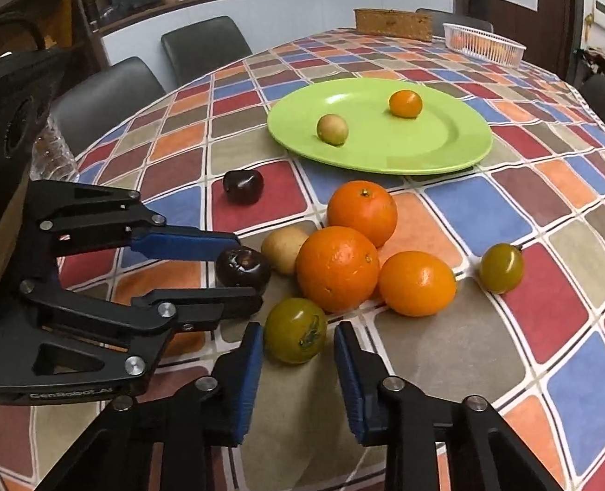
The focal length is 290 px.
Query: Need depth of point x=512, y=100 from the camera. I need it in centimetres. Digits only.
Result: 32.5
Query: Using depth, how far is point x=277, y=485 from point x=256, y=138? I need it in centimetres. Digits only.
Result: 27.5
Query: How far is point x=481, y=64 from me, looking through this camera? I need it in centimetres. Digits only.
Result: 48.7
Query: How far from the camera would you say point x=277, y=485 is? I need it in centimetres. Digits only.
Result: 8.7
Query: Distance of point x=256, y=138 from camera < 40 centimetres? (Y/N)
Result: Y.
Query: How far do you reckon point x=512, y=100 is from point x=155, y=359? I need it in centimetres. Digits only.
Result: 53.6
Query: How far into the scene is point x=382, y=474, counting from the camera? I need it in centimetres. Digits only.
Result: 8.6
